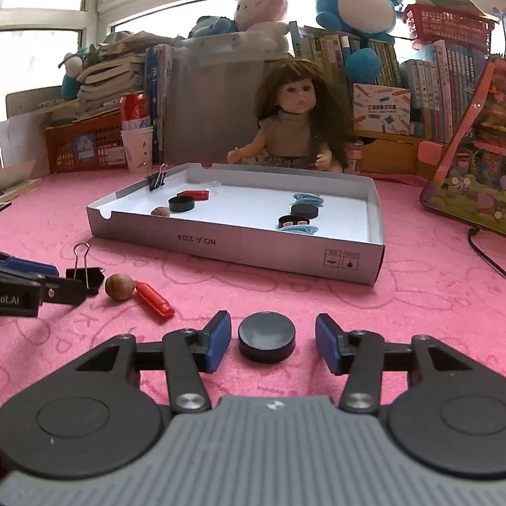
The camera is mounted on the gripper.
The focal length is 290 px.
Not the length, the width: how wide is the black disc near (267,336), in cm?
3.1 cm
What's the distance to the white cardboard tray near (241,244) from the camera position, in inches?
9.2 in
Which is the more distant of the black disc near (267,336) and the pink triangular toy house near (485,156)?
the pink triangular toy house
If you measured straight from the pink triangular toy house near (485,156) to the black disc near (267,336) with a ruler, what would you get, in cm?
37.3 cm
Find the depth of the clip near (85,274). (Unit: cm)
19.1 cm
